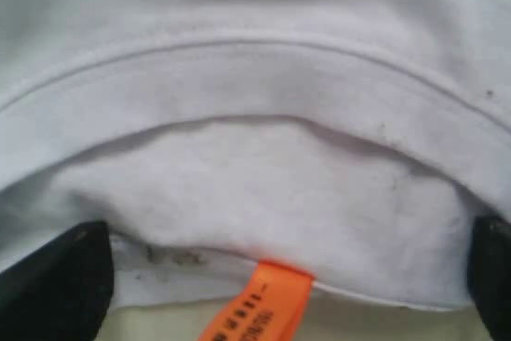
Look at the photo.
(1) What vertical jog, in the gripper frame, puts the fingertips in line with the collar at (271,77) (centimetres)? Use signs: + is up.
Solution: 4
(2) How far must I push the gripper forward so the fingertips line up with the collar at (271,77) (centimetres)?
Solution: 1
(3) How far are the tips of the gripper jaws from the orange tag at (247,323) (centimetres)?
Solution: 3
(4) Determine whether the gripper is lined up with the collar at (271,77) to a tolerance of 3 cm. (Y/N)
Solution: N
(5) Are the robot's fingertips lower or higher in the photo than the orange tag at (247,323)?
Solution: higher
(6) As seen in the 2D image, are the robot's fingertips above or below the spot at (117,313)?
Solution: above
